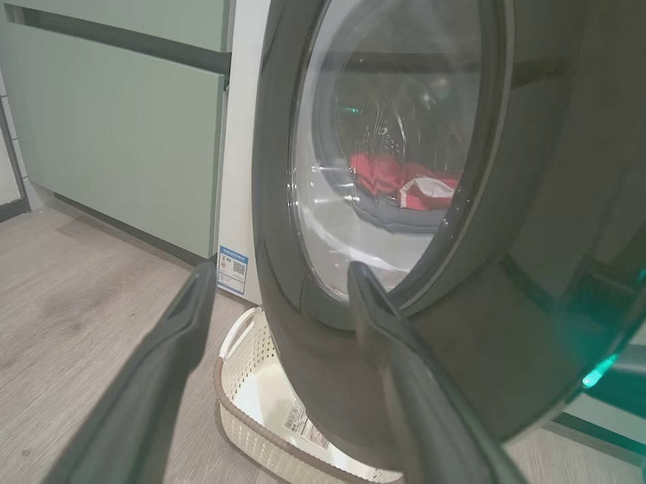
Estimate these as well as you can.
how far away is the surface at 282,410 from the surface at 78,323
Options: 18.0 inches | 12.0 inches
18.0 inches
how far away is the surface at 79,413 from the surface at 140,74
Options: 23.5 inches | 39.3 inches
23.5 inches
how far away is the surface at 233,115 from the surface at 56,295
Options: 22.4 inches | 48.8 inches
22.4 inches
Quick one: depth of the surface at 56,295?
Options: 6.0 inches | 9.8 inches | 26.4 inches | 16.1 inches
26.4 inches
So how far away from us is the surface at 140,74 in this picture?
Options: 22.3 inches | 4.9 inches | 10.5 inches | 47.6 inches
22.3 inches
